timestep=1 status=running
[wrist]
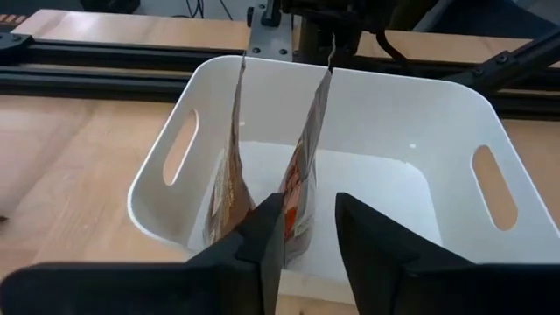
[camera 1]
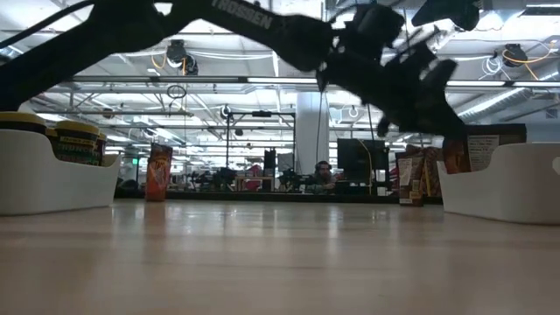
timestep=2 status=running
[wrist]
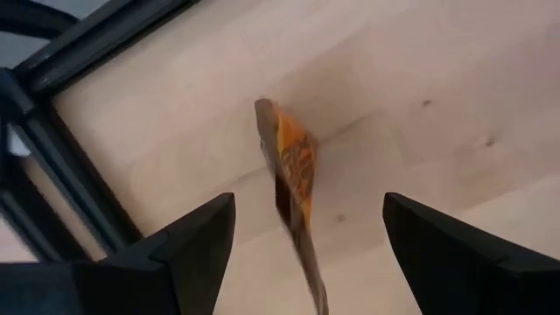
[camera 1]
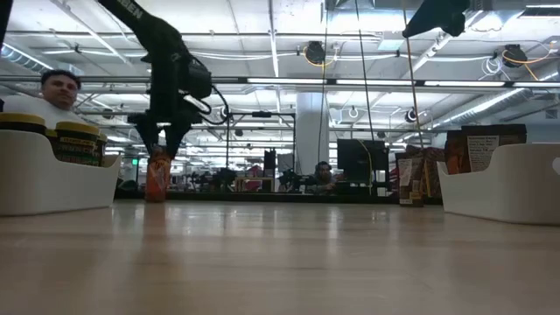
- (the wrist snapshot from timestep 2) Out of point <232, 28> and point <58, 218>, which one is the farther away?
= point <58, 218>
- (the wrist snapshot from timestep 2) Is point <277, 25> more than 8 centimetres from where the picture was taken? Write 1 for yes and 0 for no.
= 1
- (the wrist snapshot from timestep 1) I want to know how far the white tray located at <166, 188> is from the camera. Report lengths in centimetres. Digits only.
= 16
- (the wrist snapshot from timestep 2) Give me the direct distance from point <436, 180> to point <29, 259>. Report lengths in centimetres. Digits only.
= 31
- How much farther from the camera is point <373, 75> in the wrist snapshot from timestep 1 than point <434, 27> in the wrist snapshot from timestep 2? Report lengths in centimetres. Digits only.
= 3
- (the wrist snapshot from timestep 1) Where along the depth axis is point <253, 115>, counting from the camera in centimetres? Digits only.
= 23
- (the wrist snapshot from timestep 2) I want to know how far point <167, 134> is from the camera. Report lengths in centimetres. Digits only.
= 20
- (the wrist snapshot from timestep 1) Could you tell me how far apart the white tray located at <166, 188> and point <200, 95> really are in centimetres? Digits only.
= 7
